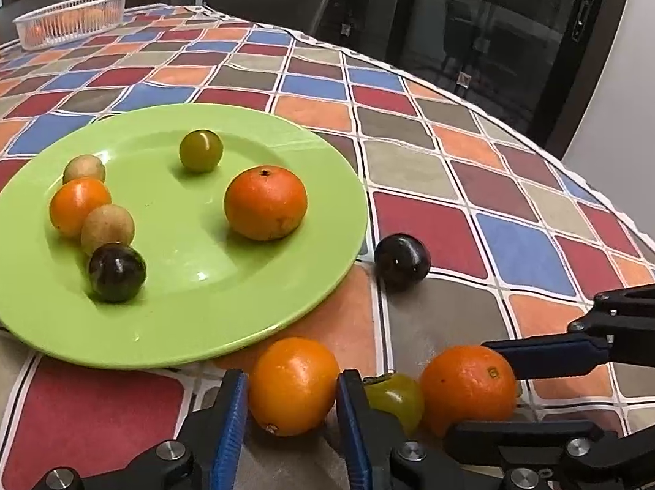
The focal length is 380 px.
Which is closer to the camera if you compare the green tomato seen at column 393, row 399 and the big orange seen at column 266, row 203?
green tomato
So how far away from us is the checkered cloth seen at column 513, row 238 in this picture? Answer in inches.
9.1
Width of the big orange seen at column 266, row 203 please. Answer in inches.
1.6
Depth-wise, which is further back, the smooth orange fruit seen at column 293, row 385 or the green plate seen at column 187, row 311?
green plate
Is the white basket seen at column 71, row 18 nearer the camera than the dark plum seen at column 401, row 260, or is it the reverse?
dark plum
